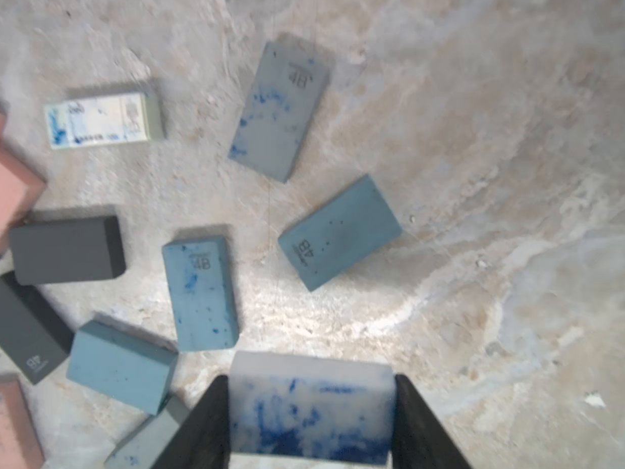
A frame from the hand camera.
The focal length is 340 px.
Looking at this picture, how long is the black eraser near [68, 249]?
Approximately 47 millimeters
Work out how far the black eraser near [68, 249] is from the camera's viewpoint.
Approximately 144 millimeters
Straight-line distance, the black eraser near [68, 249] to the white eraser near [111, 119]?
Approximately 56 millimeters
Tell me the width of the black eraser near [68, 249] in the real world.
Approximately 25 millimeters
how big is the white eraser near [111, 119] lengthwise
Approximately 45 millimeters
